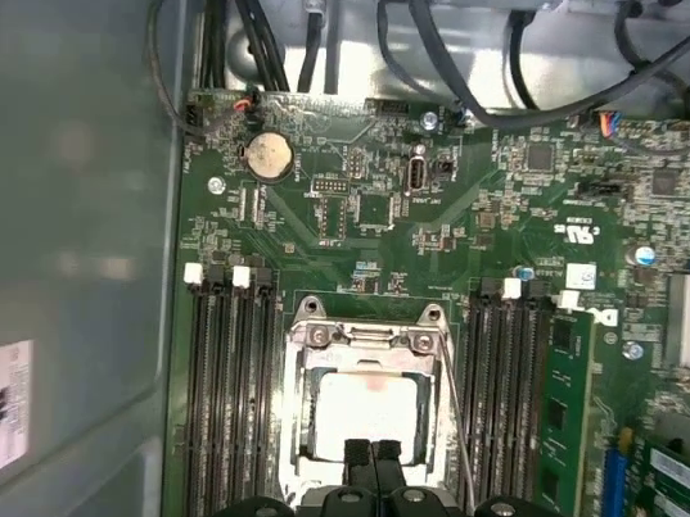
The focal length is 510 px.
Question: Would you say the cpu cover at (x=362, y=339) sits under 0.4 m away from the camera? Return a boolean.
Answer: True

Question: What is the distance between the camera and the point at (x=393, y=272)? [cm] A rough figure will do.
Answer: Somewhere near 23 cm.

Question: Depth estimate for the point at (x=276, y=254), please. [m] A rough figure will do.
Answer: The camera is 0.23 m from the point at (x=276, y=254).

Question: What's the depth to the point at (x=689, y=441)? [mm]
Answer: Around 189 mm.

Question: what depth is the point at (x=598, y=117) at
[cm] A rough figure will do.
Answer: I'd estimate 22 cm.

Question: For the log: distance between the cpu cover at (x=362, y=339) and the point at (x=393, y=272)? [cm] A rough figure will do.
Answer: My estimate is 3 cm.

